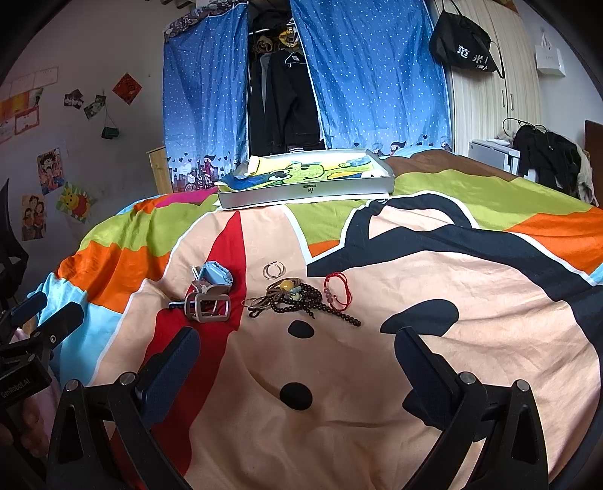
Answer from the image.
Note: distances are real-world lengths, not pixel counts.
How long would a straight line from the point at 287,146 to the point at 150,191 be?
Roughly 75.4 inches in a straight line.
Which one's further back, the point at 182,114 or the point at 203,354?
Farther: the point at 182,114
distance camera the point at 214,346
8.9 inches.
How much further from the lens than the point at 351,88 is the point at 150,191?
The gap is 51.3 inches.
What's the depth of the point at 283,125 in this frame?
Roughly 41.4 inches from the viewpoint.
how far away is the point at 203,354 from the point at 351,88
About 47.1 inches.
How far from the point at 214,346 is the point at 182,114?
Approximately 58.0 inches.
